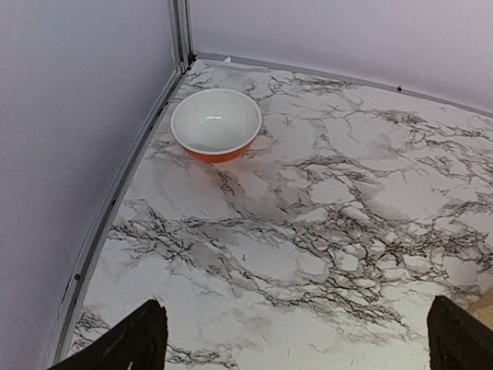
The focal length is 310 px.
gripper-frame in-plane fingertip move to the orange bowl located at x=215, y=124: left by 0.111 m, down by 0.047 m
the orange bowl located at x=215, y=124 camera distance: 0.423 m
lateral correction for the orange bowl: left
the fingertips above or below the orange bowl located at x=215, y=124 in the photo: below
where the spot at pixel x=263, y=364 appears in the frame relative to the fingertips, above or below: below
